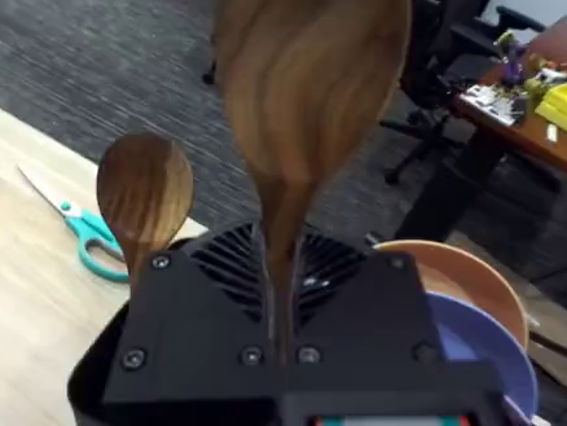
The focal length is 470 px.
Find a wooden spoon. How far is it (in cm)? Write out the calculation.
Location: (145, 174)
Edges: (107, 221), (191, 188)
Size in the image = sqrt((191 - 107)^2 + (221 - 188)^2) = 90 px
True size: about 6.3 cm
Depth = focal length * true size / size in the image = 470 * 6.3 / 90 = 32.9 cm
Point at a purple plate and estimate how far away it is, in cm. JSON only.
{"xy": [475, 339], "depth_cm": 40.4}
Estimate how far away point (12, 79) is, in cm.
214.1
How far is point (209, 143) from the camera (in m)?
2.18
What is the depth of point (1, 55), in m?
2.25
